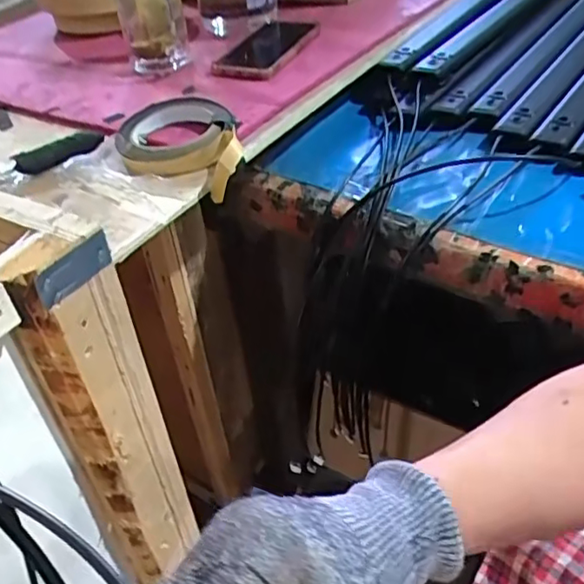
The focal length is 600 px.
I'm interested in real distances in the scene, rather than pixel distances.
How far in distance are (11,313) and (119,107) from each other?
0.384 metres

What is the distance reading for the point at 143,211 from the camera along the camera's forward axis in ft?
1.724

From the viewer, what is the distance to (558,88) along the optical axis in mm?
759

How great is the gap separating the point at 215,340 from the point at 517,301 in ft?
1.314

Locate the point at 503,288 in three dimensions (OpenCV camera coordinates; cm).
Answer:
(18.9, -0.3, 54.0)

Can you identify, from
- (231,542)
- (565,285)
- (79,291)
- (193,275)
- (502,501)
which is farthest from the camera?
(193,275)

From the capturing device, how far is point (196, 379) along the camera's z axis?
803 millimetres

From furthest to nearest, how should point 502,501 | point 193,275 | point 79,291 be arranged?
point 193,275 → point 79,291 → point 502,501

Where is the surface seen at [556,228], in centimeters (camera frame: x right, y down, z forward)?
(24.1, -5.8, 54.9)

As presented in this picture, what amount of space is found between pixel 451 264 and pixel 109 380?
0.316m

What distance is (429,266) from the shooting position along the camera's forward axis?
1.883 ft

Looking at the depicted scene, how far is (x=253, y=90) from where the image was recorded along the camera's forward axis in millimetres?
630

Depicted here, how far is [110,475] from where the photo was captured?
49.5 cm

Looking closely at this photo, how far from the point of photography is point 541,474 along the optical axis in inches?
10.80

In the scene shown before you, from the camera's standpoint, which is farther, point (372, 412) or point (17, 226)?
point (372, 412)

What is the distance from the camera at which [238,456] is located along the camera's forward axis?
103.2 cm

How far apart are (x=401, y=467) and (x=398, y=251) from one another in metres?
0.343

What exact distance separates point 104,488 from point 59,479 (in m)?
0.042

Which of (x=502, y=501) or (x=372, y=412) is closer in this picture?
(x=502, y=501)

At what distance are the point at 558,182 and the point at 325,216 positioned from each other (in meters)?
0.235

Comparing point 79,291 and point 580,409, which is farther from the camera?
point 79,291

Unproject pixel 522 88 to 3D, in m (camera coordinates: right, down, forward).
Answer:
(0.283, -0.250, 0.741)

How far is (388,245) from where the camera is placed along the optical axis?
59.1cm
